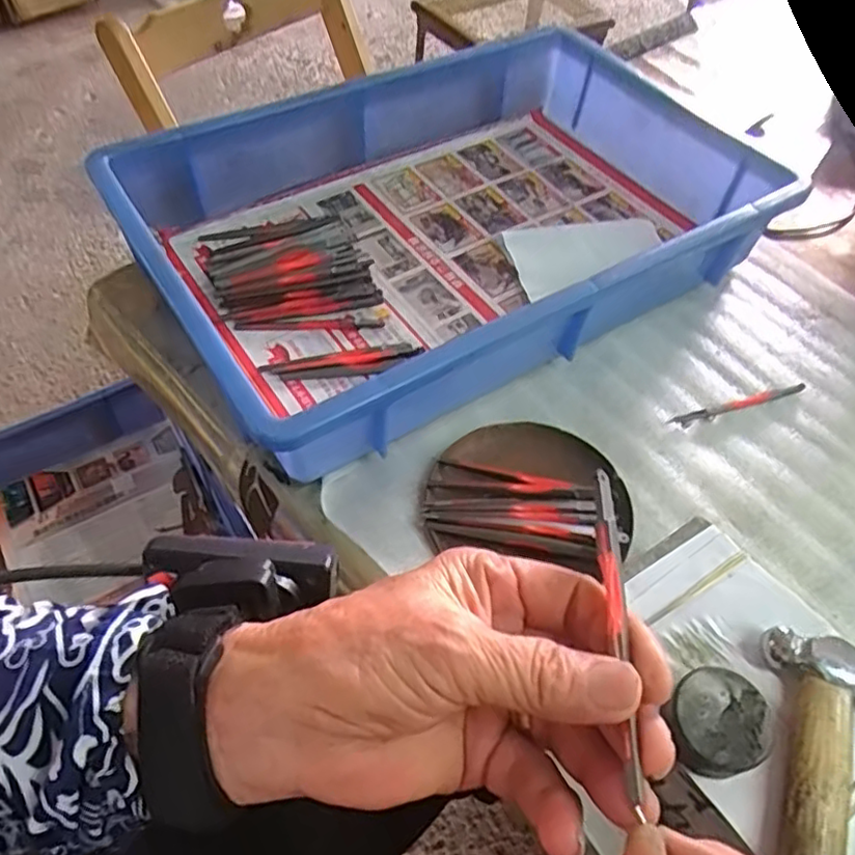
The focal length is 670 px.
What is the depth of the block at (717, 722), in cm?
26.6
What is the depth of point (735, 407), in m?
0.439
